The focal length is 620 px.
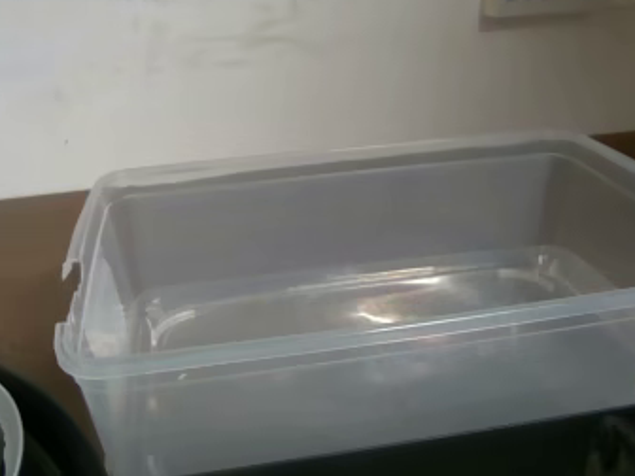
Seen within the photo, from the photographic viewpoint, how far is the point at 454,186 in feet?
1.383

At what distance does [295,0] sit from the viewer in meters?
0.562

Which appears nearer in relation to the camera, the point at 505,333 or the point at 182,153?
the point at 505,333

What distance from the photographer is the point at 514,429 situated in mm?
273

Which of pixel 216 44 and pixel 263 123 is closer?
pixel 216 44

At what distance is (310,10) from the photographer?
56.9 cm

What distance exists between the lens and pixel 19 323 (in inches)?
16.26

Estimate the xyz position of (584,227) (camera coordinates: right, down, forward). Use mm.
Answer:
(176, -7, 412)

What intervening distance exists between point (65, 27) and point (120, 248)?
27.3 cm

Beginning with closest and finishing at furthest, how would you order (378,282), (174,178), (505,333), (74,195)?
(505,333)
(174,178)
(378,282)
(74,195)

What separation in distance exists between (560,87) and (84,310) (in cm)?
59.0

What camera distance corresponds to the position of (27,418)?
1.039 feet

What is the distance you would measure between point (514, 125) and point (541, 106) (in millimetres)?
35

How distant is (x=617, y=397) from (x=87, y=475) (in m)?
0.249

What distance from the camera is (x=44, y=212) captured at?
1.834 ft

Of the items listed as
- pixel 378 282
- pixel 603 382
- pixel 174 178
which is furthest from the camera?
pixel 378 282

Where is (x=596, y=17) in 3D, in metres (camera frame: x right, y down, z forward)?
(0.292, -0.231, 0.646)

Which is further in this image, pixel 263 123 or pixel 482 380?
pixel 263 123

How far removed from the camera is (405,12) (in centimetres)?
59.3

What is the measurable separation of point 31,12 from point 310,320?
0.362 meters

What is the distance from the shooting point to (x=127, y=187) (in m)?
0.359

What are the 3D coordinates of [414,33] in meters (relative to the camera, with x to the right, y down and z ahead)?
(0.096, -0.203, 0.604)

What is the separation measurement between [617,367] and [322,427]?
135 mm
